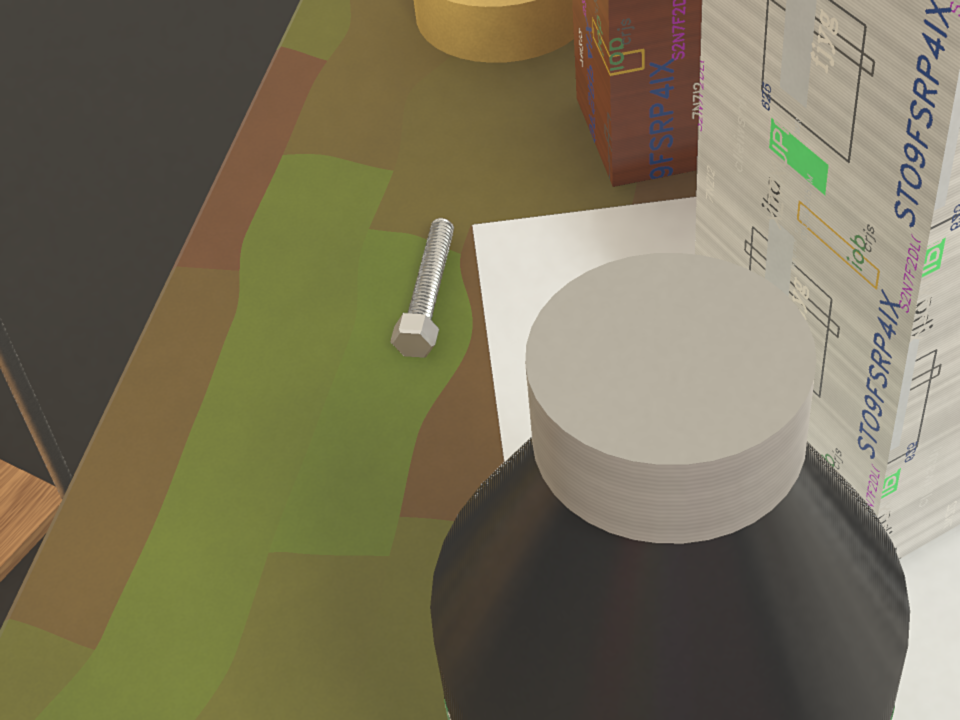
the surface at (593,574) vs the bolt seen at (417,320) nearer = The surface at (593,574).
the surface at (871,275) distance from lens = 25.7 cm.
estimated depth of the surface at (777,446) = 15.1 cm.
